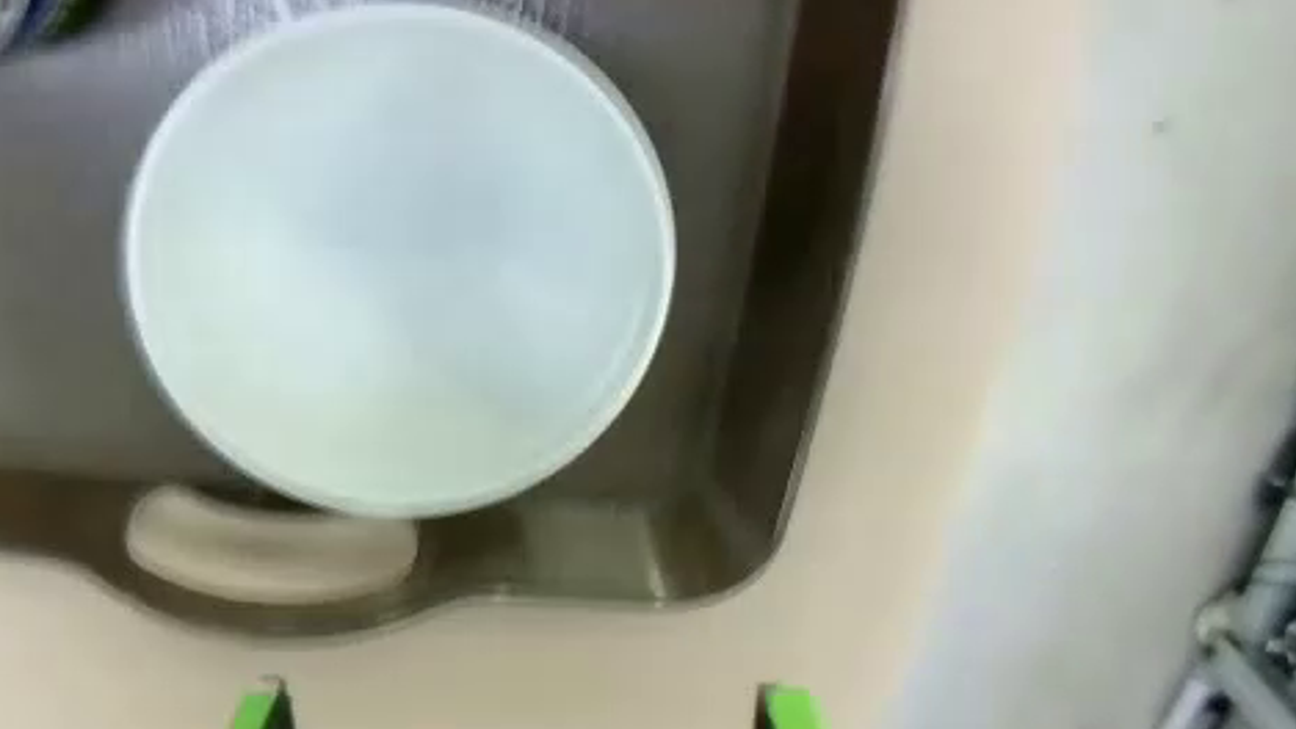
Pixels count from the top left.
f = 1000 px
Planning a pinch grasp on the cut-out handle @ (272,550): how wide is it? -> My estimate is 2.7 centimeters.
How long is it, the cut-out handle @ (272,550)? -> I'd guess 8.4 centimeters.
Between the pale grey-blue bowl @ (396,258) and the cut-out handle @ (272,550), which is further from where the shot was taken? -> The cut-out handle, by depth.
